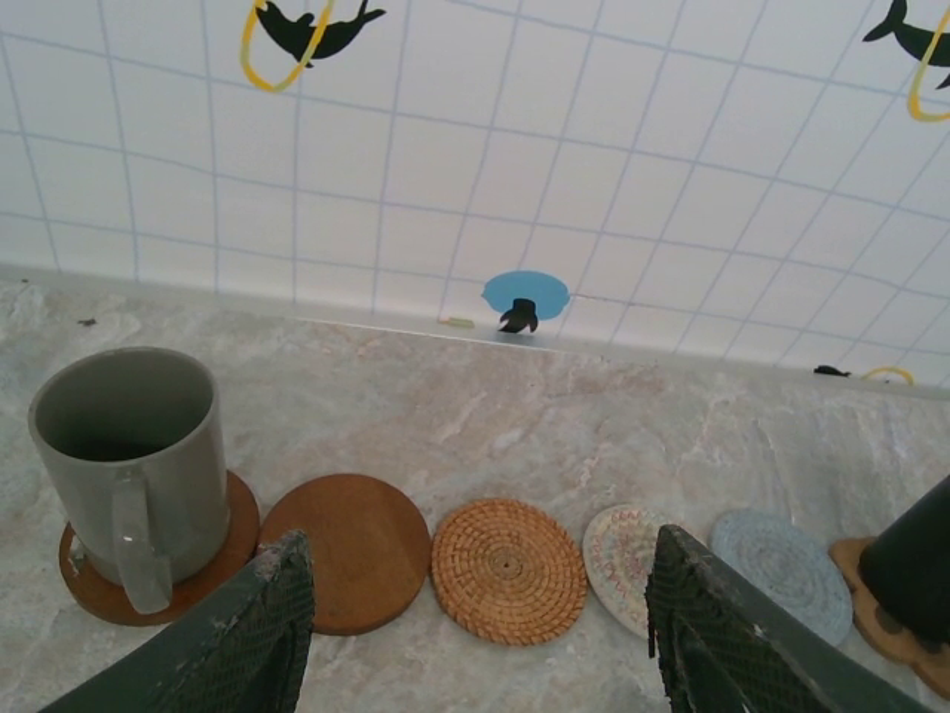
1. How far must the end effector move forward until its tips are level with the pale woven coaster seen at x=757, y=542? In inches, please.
Looks like 10.3 in.
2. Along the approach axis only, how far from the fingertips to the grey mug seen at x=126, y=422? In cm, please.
20.0 cm ahead.
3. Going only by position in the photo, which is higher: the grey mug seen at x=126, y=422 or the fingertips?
The grey mug seen at x=126, y=422 is higher in the photo.
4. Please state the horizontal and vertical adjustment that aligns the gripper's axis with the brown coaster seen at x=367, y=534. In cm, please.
The gripper should go 7.1 cm left and 20.3 cm down.
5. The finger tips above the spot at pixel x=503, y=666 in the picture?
Yes.
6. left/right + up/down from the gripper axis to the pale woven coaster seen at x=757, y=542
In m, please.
Move 0.217 m right and 0.257 m down.
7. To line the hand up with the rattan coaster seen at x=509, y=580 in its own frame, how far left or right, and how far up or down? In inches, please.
It's 0.9 in right and 9.1 in down.
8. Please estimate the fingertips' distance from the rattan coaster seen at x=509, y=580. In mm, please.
308 mm from the fingertips.
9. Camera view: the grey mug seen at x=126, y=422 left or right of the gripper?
Hmm, left.
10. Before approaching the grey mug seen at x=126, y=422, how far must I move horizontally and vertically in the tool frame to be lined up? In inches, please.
Aligning the claw with the grey mug seen at x=126, y=422 in the end effector's frame takes 7.7 in left and 4.2 in down.
